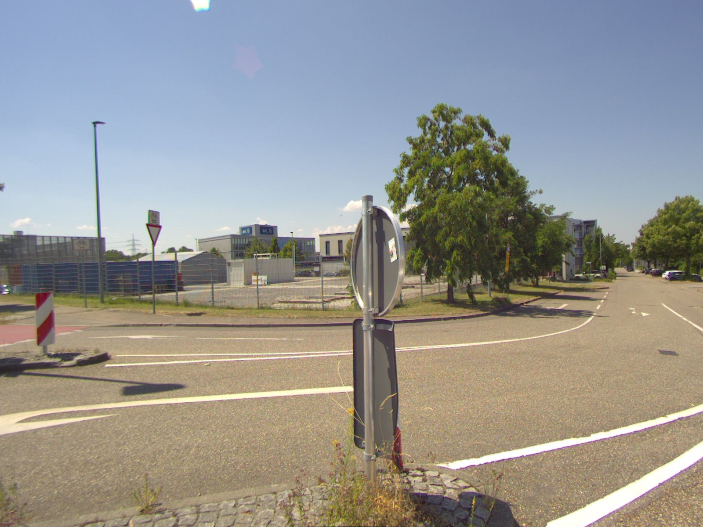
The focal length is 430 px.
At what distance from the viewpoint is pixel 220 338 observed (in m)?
8.84

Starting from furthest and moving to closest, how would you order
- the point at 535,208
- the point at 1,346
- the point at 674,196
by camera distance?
the point at 674,196 > the point at 535,208 > the point at 1,346

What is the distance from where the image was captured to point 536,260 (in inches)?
1156

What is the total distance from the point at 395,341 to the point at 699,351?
246 inches

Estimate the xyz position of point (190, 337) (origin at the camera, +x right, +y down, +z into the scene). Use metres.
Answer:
(-3.27, 1.45, 8.79)

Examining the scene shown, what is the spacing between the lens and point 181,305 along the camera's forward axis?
51.7 ft

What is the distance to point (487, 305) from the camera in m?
18.4

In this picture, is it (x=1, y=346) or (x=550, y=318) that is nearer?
(x=1, y=346)

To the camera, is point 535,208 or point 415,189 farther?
point 535,208

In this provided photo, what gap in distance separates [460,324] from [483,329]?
1.18 metres

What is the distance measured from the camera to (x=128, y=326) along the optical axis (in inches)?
441

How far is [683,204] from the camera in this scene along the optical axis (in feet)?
196

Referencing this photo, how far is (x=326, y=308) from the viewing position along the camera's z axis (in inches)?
595

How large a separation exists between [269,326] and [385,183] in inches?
407

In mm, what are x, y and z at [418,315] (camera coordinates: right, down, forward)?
(2242, 1645, 14349)

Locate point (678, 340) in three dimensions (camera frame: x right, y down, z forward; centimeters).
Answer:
(778, 176, 1021)

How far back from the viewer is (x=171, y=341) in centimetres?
841

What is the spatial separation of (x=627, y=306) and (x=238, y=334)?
19.5 m

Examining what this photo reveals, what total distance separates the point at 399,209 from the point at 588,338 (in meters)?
11.8

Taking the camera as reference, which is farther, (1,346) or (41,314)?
(1,346)

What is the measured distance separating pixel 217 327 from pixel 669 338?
1125 centimetres

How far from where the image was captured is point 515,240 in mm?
30202

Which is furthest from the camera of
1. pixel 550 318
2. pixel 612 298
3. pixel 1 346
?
pixel 612 298
